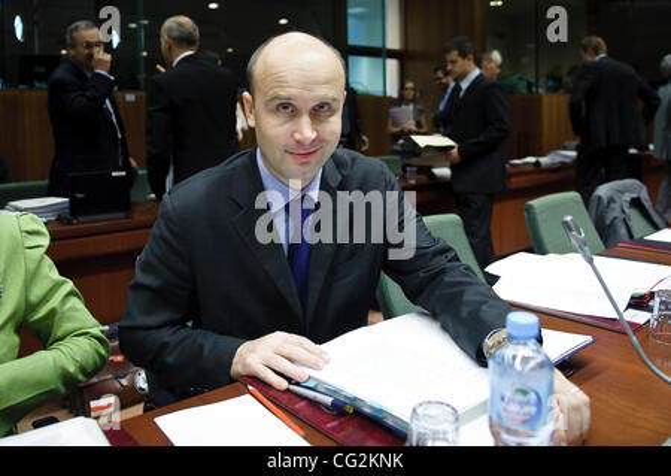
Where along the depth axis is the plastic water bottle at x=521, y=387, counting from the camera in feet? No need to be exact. 4 feet.
